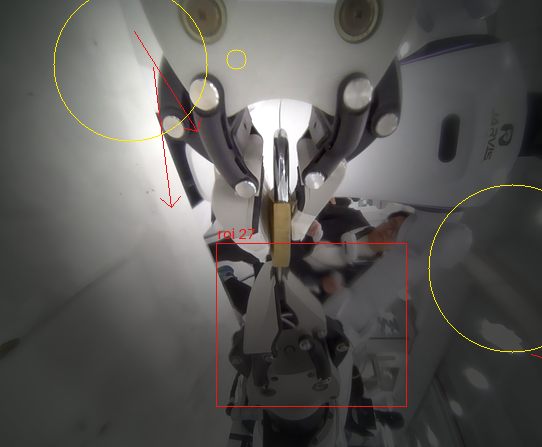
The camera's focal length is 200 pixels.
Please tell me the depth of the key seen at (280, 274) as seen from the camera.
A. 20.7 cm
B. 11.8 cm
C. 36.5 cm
B
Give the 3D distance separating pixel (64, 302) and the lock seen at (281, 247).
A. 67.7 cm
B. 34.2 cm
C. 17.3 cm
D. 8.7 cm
C
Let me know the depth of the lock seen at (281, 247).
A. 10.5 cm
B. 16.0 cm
A
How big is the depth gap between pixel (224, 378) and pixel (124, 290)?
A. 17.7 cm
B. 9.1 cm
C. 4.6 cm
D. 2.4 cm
A
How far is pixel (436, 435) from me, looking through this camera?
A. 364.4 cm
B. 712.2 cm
A
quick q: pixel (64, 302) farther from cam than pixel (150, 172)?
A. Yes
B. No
B
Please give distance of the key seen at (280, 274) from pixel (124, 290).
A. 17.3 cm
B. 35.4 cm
A
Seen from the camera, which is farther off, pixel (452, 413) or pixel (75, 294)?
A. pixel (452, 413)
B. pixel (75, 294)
A
